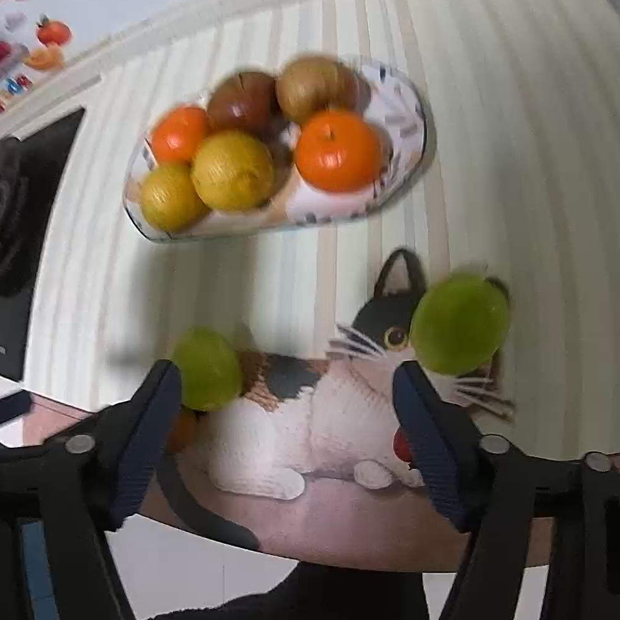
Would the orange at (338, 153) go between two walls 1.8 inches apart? No
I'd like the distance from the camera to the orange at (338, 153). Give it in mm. 246 millimeters
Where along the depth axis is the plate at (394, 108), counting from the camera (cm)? 28.2 centimeters
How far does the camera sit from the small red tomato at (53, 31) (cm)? 41.4 centimeters
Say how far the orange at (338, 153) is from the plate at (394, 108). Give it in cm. 8.2 centimeters
